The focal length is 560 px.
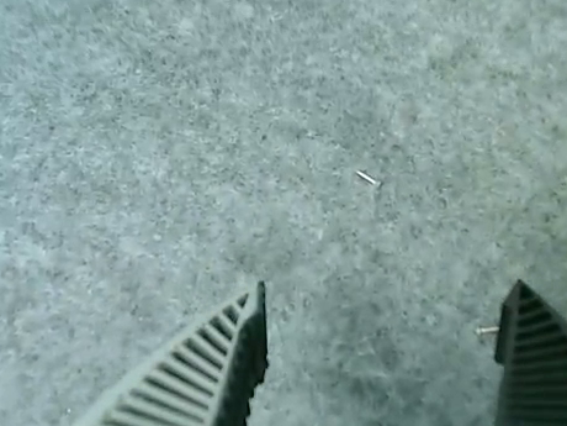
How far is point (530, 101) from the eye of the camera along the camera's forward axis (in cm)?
15.7

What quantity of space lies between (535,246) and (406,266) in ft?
0.118

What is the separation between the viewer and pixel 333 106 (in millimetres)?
160

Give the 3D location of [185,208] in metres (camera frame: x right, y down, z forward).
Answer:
(-0.028, -0.001, 0.160)

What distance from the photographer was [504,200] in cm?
15.1

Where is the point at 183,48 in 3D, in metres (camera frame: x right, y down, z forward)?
(-0.030, -0.049, 0.169)

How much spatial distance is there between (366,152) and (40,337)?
0.337ft

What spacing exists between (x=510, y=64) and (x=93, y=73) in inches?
4.89

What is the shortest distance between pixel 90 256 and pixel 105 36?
0.218 feet

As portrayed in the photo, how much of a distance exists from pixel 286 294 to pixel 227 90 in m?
0.062

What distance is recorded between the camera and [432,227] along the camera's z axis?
0.150 metres

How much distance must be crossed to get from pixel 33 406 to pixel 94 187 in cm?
6.0

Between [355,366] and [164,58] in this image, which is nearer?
[355,366]

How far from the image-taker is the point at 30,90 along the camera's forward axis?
17.0cm

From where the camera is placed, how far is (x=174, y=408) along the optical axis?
8.6cm

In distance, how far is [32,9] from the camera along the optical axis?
175mm

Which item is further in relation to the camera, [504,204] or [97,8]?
[97,8]

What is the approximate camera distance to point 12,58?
173 millimetres

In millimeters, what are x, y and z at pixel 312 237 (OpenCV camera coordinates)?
(8, 7, 152)

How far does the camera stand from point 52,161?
166 millimetres

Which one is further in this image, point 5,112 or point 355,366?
point 5,112
